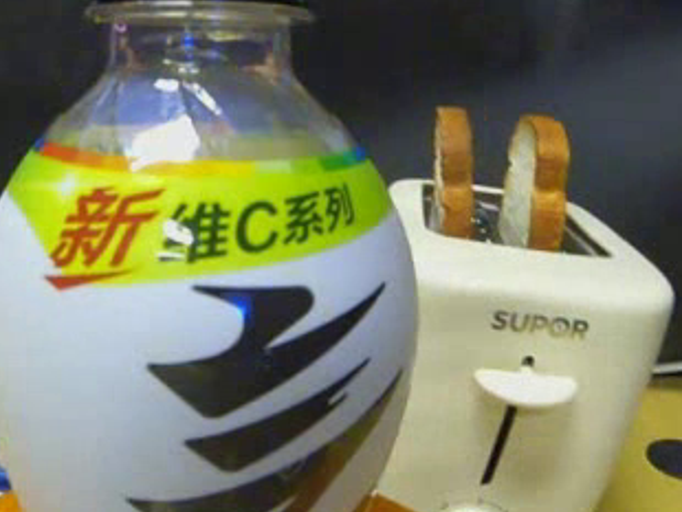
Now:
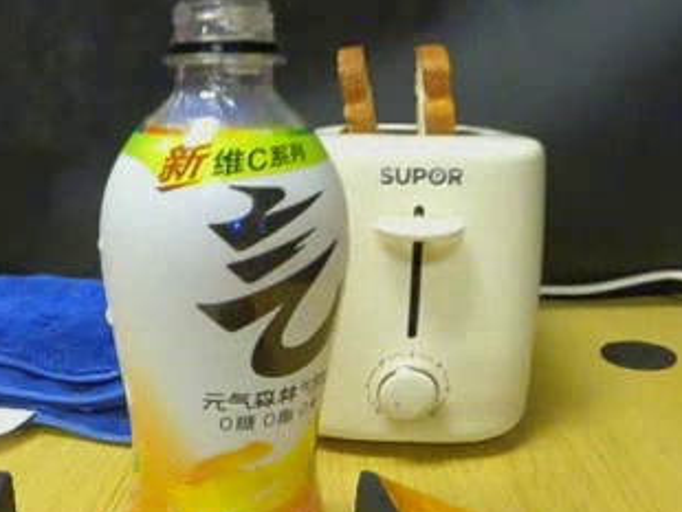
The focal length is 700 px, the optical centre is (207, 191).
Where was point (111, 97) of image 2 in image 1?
hidden
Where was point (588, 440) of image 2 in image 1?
out of view
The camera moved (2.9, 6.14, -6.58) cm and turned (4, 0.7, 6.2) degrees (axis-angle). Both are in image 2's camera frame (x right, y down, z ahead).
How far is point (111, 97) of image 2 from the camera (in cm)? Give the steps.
Match in image 1: hidden, so can't triangulate
Estimated depth ≈ 65.0 cm
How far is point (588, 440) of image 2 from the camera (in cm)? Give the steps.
Match in image 1: out of view, so can't triangulate
Estimated depth ≈ 31.2 cm
